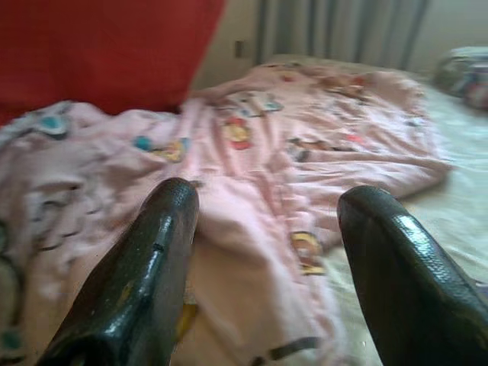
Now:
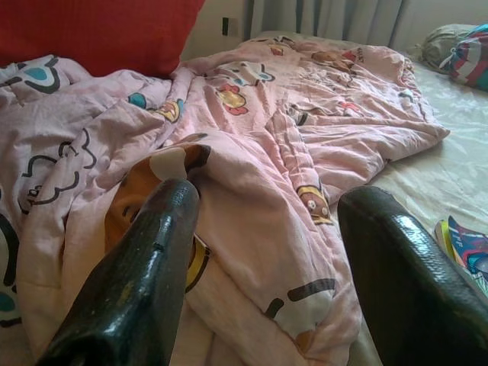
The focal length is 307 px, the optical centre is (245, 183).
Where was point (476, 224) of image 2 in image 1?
[476, 270]
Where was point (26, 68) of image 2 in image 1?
[40, 117]
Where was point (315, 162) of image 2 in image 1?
[312, 204]
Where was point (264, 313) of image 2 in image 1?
out of view
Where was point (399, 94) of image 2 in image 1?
[407, 123]
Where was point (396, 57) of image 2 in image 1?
[406, 83]
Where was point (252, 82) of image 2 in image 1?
[258, 113]
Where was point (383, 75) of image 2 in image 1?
[392, 101]
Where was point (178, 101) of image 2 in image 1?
[184, 139]
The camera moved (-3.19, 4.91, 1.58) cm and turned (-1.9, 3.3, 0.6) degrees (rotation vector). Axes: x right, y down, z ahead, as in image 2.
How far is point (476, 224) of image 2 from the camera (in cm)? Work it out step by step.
Same point in image 1: (476, 270)
Lens distortion: small
Without the rotation = (476, 270) rotated by (1.9, -3.3, -0.6) degrees = (448, 254)
Parallax in y = 254 − 224 = 30 px
Pixels from centre = 254 − 183 = 71 px
Depth = (focal length × move down − pixels from centre × move ahead) ÷ parallax = (307 × 4.91 − 71 × 1.58) ÷ 30 = (1507.37 − 112.18) ÷ 30 = 1395.19 ÷ 30 = 46.5 cm
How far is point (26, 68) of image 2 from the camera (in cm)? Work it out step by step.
Same point in image 1: (40, 117)
Lens distortion: small
Without the rotation = (40, 117) rotated by (1.9, -3.3, -0.6) degrees = (11, 106)
Parallax in y = 106 − 68 = 38 px
Pixels from centre = 106 − 183 = -77 px
Depth = (focal length × move down − pixels from centre × move ahead) ÷ parallax = (307 × 4.91 − (-77) × 1.58) ÷ 38 = (1507.37 − (-121.66)) ÷ 38 = 1629.03 ÷ 38 = 42.9 cm
